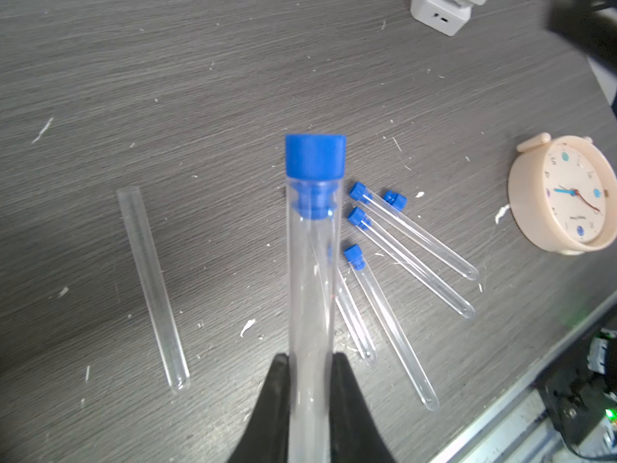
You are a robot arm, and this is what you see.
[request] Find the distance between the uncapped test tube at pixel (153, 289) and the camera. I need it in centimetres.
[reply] about 19.8 centimetres
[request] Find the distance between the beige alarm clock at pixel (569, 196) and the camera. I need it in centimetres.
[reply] about 29.6 centimetres
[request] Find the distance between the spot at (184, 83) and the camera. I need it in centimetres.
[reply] about 22.5 centimetres
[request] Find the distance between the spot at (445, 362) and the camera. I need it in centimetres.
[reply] about 26.0 centimetres
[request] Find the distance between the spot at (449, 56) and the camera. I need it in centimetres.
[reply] about 31.6 centimetres
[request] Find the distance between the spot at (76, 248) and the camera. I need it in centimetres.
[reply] about 18.8 centimetres
